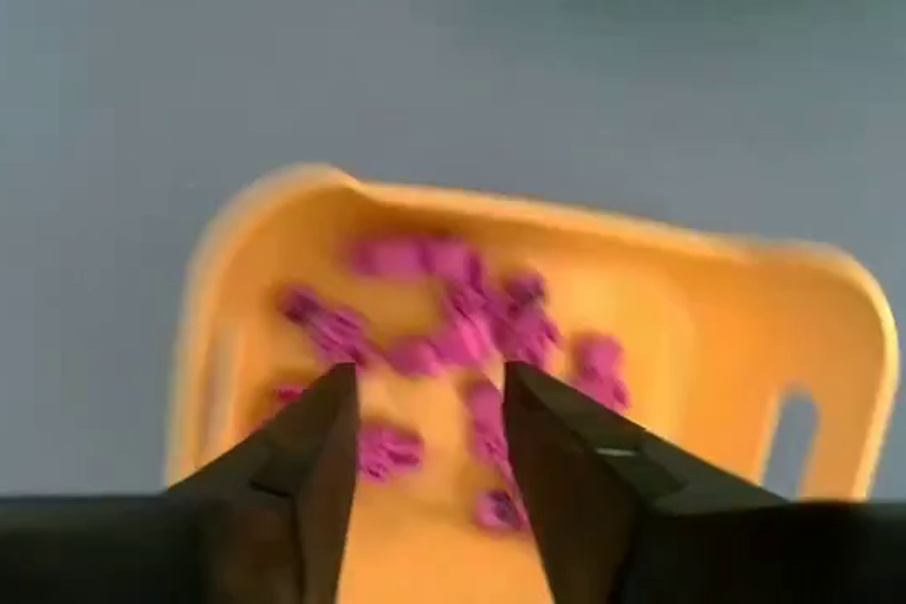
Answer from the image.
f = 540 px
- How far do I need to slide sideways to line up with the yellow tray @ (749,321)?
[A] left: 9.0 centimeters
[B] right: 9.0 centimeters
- [B] right: 9.0 centimeters
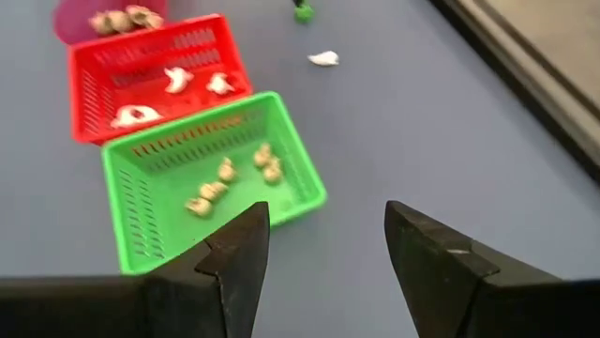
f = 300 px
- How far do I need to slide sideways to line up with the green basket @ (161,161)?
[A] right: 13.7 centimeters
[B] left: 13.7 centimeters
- [B] left: 13.7 centimeters
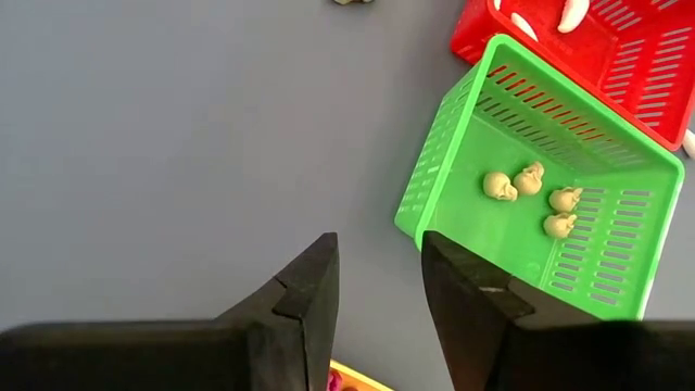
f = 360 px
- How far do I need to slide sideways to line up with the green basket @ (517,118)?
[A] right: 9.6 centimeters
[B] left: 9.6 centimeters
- [A] right: 9.6 centimeters
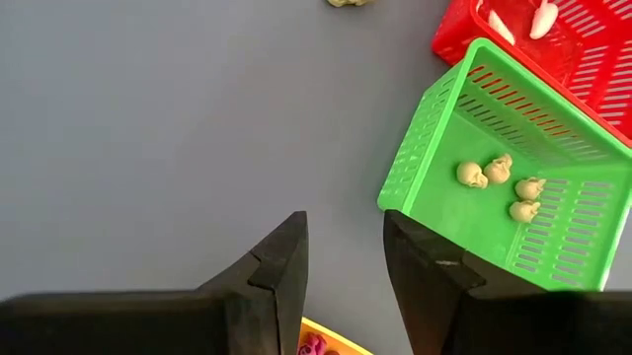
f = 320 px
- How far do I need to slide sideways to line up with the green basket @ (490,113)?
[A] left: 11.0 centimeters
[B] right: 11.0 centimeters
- [B] right: 11.0 centimeters
